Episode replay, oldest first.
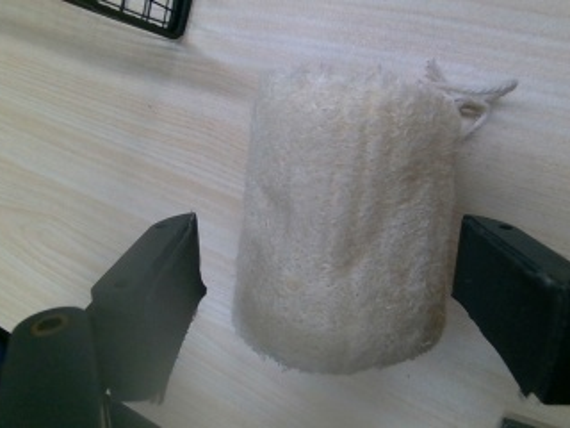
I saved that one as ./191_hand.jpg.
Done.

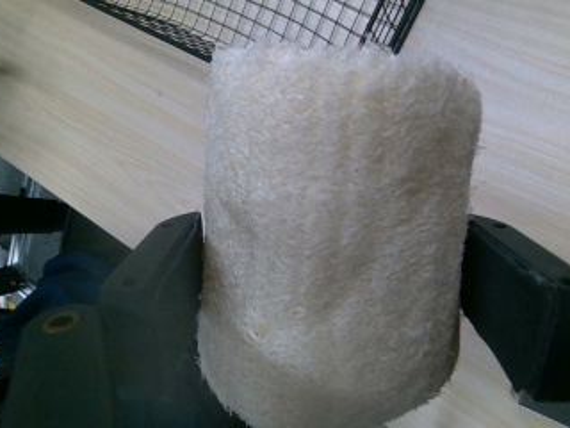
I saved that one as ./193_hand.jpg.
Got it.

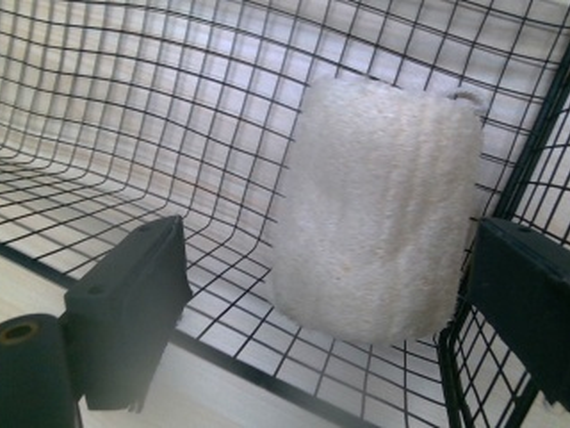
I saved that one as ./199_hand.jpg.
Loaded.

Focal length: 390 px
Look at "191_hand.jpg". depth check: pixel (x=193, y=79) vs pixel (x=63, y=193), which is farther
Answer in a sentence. Pixel (x=63, y=193) is more distant.
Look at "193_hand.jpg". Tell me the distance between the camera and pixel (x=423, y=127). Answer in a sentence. That's 66 millimeters.
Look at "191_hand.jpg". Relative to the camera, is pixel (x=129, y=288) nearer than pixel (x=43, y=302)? Yes
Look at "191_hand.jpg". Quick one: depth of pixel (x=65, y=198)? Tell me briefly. Estimated at 211 millimeters.
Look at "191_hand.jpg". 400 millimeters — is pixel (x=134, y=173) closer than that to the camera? Yes
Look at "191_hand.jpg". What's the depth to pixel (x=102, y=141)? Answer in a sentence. I'd estimate 195 millimeters.
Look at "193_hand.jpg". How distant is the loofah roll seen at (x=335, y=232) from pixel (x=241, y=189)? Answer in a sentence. It comes to 19 millimeters.
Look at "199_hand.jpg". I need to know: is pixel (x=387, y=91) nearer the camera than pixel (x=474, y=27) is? Yes
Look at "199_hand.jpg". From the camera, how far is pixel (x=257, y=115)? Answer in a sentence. I'd estimate 183 millimeters.
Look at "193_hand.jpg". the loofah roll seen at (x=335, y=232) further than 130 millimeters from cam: No
